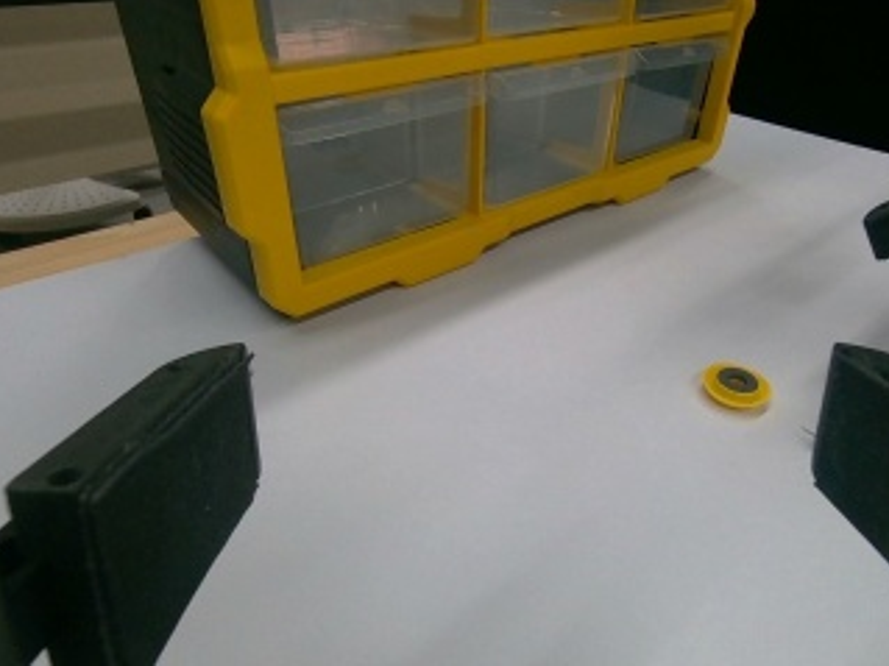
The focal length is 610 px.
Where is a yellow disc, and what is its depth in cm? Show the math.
Pixel: (737, 385)
Edges: (703, 385), (767, 385)
Size in the image = 767 - 703 = 64 px
Physical size ≈ 2.8 cm
Depth = focal length × physical size / size in the image = 610 × 2.8 / 64 = 26.7 cm
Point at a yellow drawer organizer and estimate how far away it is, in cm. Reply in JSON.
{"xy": [383, 129], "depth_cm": 30.0}
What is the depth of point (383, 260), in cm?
32.1
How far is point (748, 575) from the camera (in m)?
0.197
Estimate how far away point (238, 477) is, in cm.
8.4
